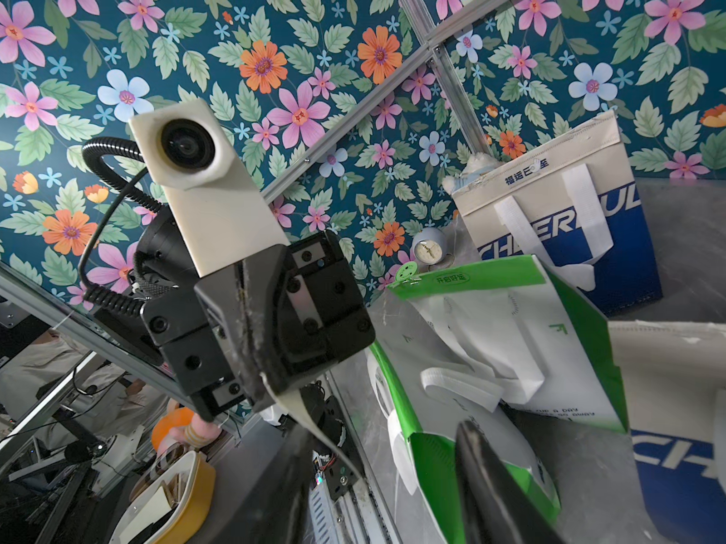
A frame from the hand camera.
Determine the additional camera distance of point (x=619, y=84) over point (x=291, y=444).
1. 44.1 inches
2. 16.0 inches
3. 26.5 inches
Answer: 2
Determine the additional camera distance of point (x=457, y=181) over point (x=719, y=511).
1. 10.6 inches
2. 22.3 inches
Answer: 2
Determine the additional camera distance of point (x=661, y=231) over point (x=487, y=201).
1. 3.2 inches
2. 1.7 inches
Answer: 1
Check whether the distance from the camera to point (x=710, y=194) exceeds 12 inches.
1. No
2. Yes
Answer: 2
